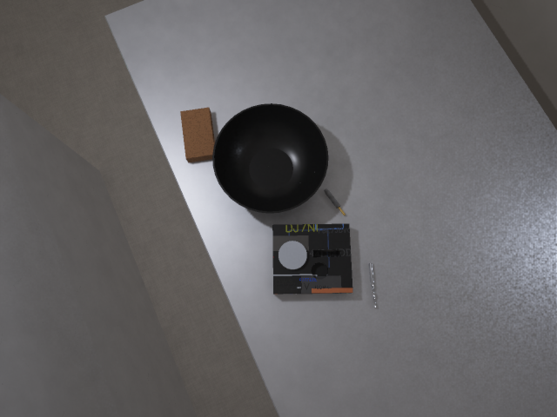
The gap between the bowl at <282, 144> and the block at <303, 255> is 2.5 cm.
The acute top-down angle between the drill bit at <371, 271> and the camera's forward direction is 2 deg.
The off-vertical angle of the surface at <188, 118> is 90 deg.
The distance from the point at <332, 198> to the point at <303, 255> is 11.9 cm.
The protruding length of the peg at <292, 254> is 0.6 cm.
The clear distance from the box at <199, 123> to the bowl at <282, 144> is 2.2 cm.
